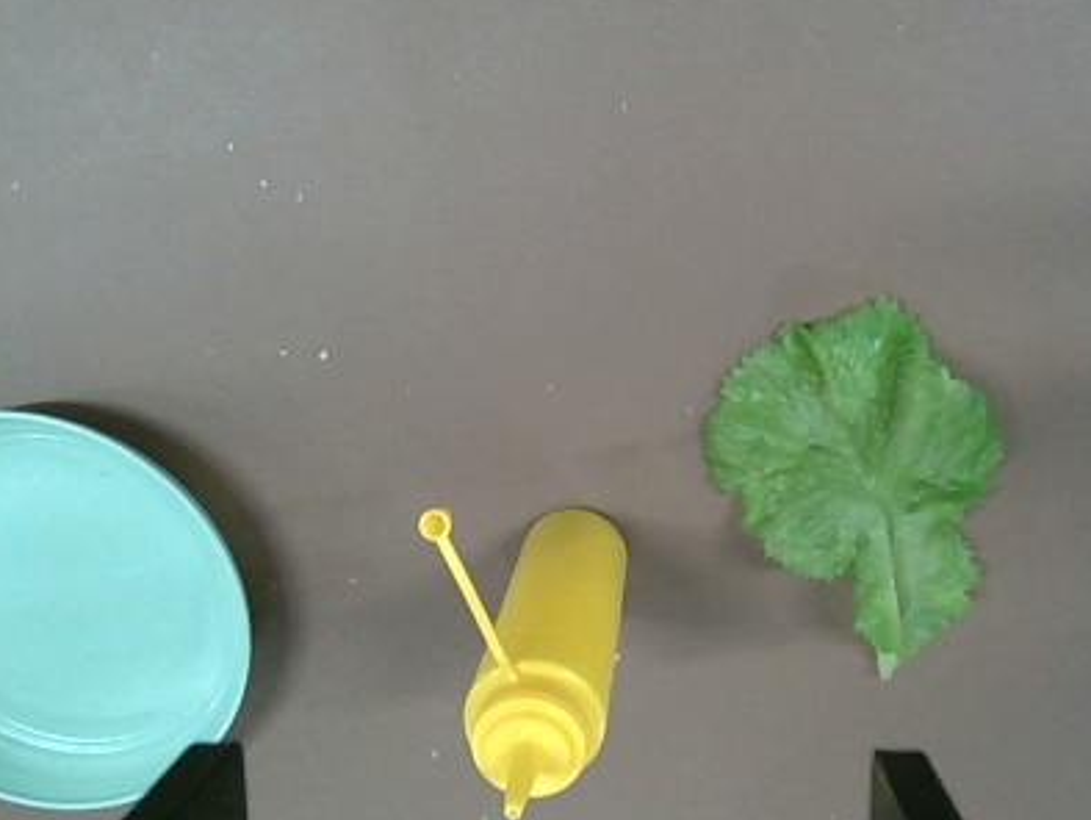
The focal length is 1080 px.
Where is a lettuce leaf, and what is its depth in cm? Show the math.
Pixel: (857, 450)
Edges: (765, 346), (972, 589)
Apparent size = √((972 − 765)² + (589 − 346)²) = 319 px
Physical size ≈ 14.3 cm
Depth = focal length × physical size ÷ apparent size = 1080 × 14.3 ÷ 319 = 48.4 cm
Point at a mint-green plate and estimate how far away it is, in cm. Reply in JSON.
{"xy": [37, 616], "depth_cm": 50.4}
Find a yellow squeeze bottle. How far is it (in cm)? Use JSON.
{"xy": [535, 705], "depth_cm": 33.9}
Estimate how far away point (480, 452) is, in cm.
47.8
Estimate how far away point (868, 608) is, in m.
0.47
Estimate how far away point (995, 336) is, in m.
0.45
